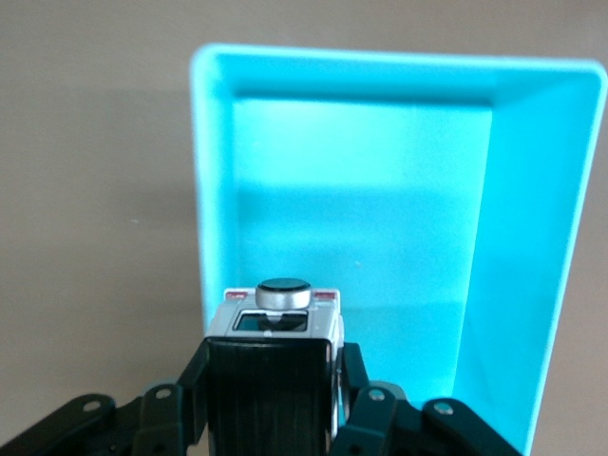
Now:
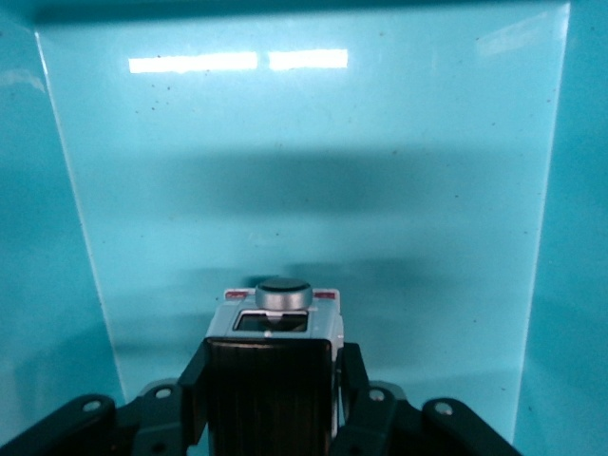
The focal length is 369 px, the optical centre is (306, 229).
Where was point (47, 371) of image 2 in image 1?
[227, 269]
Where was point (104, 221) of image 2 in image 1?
[247, 197]
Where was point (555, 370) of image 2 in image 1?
[481, 293]
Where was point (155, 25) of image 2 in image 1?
[293, 100]
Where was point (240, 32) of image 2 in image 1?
[334, 107]
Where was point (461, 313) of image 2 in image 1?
[433, 263]
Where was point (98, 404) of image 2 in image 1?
on the gripper
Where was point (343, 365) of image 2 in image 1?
on the gripper
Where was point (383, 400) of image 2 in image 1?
on the gripper
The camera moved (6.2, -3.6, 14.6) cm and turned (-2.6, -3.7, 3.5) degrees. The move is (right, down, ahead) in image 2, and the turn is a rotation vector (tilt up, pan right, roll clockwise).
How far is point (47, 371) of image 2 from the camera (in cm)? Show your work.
Match in image 1: (227, 269)
Lens distortion: small
Corrected for the turn = (227, 269) rotated by (2.6, 3.7, -3.5) degrees = (254, 256)
Shift in x = 254 - 47 = 207 px
Pixels from centre = 254 - 306 = -52 px
Depth = (focal length * move right - pixels from centre * move ahead) / shift = (369 * 6.2 - (-52) * 14.6) / 207 = (2287.8 - (-759.2)) / 207 = 3047 / 207 = 14.7 cm
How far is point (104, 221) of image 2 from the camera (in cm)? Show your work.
Match in image 1: (247, 197)
Lens distortion: small
Corrected for the turn = (247, 197) rotated by (2.6, 3.7, -3.5) degrees = (269, 183)
Shift in x = 269 - 104 = 165 px
Pixels from centre = 269 - 306 = -37 px
Depth = (focal length * move right - pixels from centre * move ahead) / shift = (369 * 6.2 - (-37) * 14.6) / 165 = (2287.8 - (-540.2)) / 165 = 2828 / 165 = 17.1 cm
